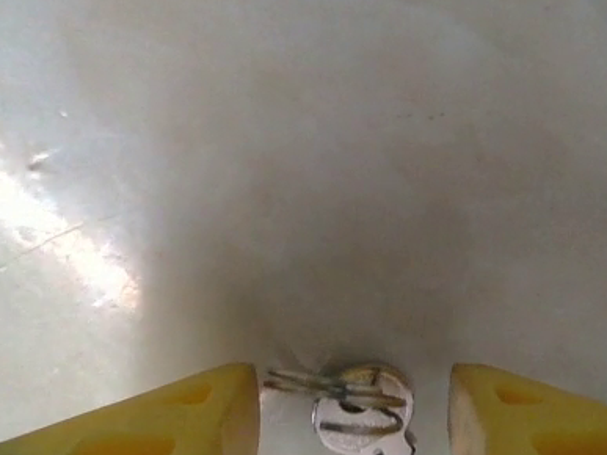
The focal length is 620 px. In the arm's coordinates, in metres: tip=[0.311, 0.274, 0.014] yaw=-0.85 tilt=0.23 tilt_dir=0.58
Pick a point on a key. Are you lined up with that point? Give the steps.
Key: pixel (369, 421)
Spot straight below the gripper: (354, 376)
Gap right in the image ≈ 0.002 m
Gap up in the image ≈ -0.007 m
Image right, in the arm's axes = (cos(yaw), sin(yaw)) = (cos(-0.85), sin(-0.85)) = (0.660, -0.751)
Image up, in the arm's axes = (-sin(yaw), cos(yaw)) = (0.751, 0.660)
Move = gap right * image right + gap up * image up = 0.002 * (0.660, -0.751) + (-0.007) * (0.751, 0.660) = (-0.004, -0.006) m
New position = tip + move = (0.311, 0.274) + (-0.004, -0.006) = (0.307, 0.268) m
Length of the move = sqrt((-0.004)^2 + (-0.006)^2) = 0.007 m
Lined up (within 0.02 m)? 0.007 < 0.02, so yes
